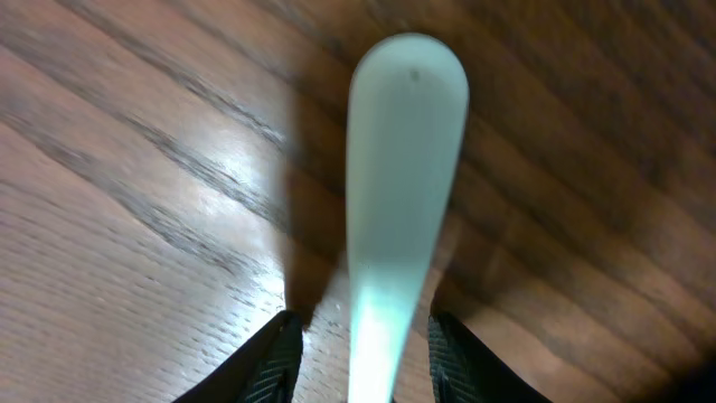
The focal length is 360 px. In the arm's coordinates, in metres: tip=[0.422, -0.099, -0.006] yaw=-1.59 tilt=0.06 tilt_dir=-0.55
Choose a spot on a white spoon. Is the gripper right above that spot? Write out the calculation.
White spoon: pixel (408, 85)
Going straight down, the gripper lands at: (356, 330)
Offset right in the image ~ 0.009 m
Offset up in the image ~ 0.061 m
Image right, in the arm's axes = (cos(yaw), sin(yaw)) = (cos(-1.59), sin(-1.59)) = (-0.019, -1.000)
Image up, in the arm's axes = (-sin(yaw), cos(yaw)) = (1.000, -0.019)
Move = offset right * image right + offset up * image up = 0.009 * (-0.019, -1.000) + 0.061 * (1.000, -0.019) = (0.061, -0.010) m
Target = tip + move = (0.422, -0.099) + (0.061, -0.010) = (0.483, -0.109) m
Distance to move = sqrt(0.061**2 + (-0.010)**2) = 0.062 m
Lined up (within 0.02 m)? 0.062 >= 0.02, so no
